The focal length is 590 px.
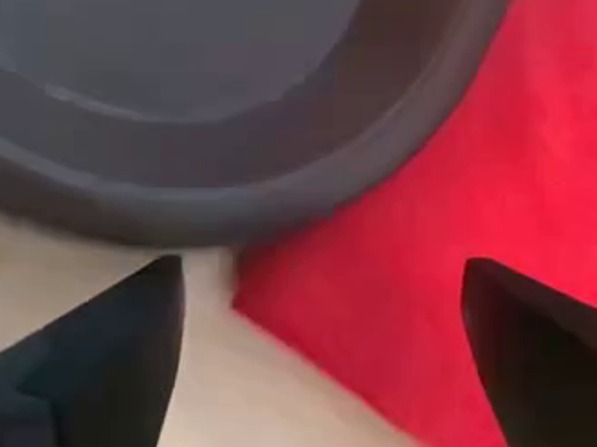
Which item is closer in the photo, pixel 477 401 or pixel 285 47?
pixel 285 47

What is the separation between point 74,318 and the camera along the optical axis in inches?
2.92

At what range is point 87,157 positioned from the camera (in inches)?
3.51

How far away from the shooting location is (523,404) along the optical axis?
85 millimetres

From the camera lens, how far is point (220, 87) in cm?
10.7

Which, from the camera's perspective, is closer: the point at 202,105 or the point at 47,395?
the point at 47,395

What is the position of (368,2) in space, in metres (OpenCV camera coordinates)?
(0.014, -0.045, 0.116)

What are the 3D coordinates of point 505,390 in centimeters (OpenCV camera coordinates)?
(3.1, 2.5, 9.0)

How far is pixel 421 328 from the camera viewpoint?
0.13m

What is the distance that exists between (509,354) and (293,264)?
0.05 meters

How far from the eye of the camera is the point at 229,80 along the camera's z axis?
0.11 m

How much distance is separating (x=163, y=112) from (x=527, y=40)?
0.09 m

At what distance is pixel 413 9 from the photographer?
4.38 inches

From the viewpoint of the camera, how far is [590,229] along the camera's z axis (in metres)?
0.15

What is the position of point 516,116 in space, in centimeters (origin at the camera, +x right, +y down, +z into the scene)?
(5.1, -2.5, 13.7)

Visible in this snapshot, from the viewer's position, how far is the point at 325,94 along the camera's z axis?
4.40 inches

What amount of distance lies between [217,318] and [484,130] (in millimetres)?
73

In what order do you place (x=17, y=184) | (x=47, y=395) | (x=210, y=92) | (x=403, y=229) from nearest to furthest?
1. (x=47, y=395)
2. (x=17, y=184)
3. (x=210, y=92)
4. (x=403, y=229)

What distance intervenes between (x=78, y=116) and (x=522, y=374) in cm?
8.0

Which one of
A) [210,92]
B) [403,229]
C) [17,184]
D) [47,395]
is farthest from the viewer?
[403,229]

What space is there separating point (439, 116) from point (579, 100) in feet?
0.18

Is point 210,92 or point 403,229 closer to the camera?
point 210,92
